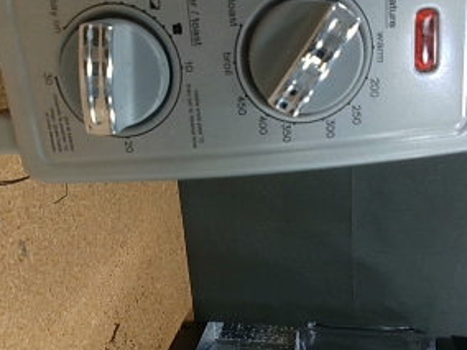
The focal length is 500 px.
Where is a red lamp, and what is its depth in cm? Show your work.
Position in the image: (428, 41)
Edges: (426, 9), (426, 71)
Apparent size = 71 − 9 = 62 px
Real size ≈ 1.9 cm
Depth = focal length × real size / apparent size = 500 × 1.9 / 62 = 15.3 cm
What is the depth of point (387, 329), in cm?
57.5
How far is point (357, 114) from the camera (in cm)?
16.4
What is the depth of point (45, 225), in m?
0.323
